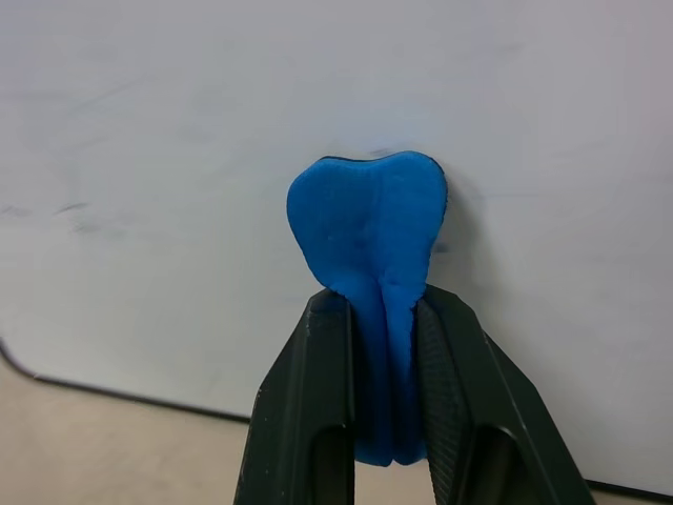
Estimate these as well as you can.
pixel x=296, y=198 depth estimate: 8.8 cm
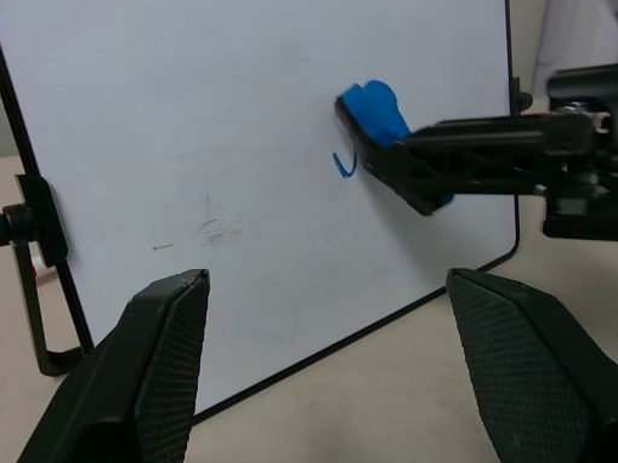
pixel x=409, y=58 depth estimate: 25.8 cm
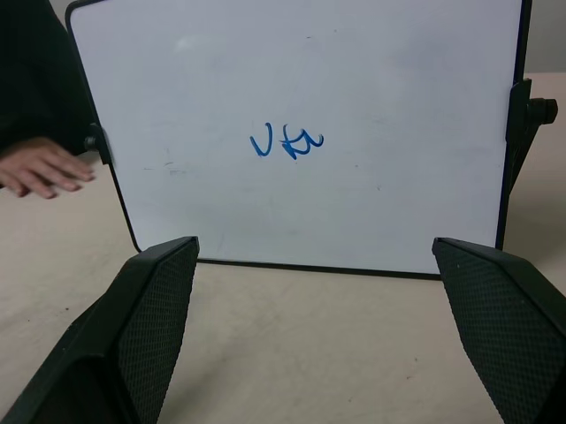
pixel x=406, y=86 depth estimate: 19.5 cm
